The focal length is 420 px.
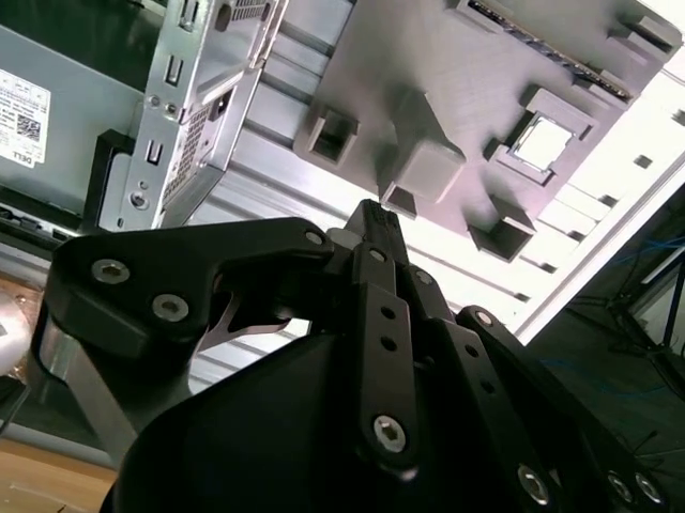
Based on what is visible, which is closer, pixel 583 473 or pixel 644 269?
pixel 583 473

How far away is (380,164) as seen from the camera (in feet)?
1.164

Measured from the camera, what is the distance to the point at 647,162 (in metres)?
0.349

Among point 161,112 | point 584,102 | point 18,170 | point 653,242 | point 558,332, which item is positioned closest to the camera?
point 161,112

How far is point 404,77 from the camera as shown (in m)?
0.318

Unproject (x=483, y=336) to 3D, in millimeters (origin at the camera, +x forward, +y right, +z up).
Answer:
(114, 38, -22)

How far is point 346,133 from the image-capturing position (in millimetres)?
327

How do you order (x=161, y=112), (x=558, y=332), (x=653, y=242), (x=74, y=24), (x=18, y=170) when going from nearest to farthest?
(x=161, y=112) → (x=18, y=170) → (x=74, y=24) → (x=653, y=242) → (x=558, y=332)

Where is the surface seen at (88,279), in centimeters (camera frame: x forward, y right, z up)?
(7.2, -4.3, -0.4)

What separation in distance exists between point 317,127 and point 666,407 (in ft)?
6.854

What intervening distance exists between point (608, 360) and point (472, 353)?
1.830 metres

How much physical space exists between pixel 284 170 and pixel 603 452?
32.3 centimetres

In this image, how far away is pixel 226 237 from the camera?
99mm

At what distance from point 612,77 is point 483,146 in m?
0.096

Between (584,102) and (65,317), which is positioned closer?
(65,317)

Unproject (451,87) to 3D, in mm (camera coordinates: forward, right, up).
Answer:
(319, 83, 127)

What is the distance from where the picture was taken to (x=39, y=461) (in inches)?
34.09

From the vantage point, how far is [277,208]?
1.275 ft

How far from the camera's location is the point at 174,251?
0.288 feet

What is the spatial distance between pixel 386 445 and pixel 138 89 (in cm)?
18.7

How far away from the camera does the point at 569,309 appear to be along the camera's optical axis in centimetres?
135.1

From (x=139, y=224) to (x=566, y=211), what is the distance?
0.345 m

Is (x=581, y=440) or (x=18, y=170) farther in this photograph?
(x=18, y=170)
